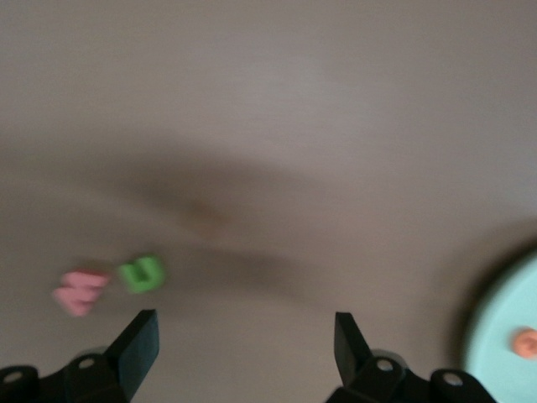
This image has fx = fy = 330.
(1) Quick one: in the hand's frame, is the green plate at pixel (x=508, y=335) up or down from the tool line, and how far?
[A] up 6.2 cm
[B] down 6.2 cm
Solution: [B] down 6.2 cm
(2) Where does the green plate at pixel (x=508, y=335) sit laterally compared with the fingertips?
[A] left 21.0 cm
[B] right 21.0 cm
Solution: [B] right 21.0 cm
